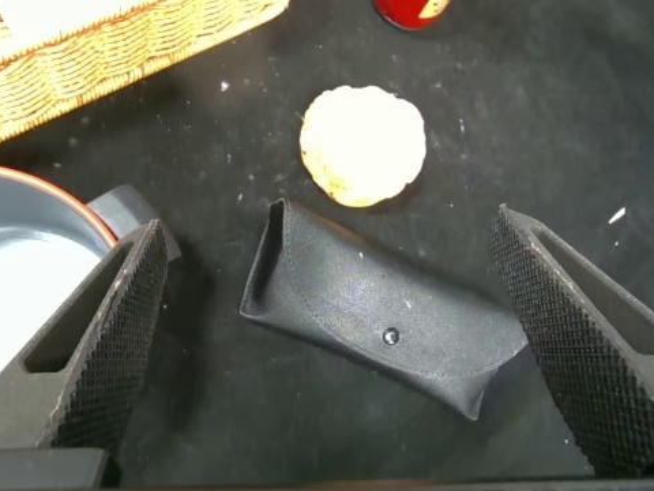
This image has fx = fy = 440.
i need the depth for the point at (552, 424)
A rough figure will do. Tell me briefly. About 300 mm from the camera.
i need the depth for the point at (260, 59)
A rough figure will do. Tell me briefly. About 301 mm from the camera.
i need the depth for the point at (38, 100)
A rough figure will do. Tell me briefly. About 230 mm from the camera.
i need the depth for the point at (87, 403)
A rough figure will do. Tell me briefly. About 69 mm from the camera.
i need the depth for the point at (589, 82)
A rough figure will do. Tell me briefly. About 392 mm from the camera.
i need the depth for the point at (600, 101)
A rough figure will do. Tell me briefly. About 390 mm from the camera.
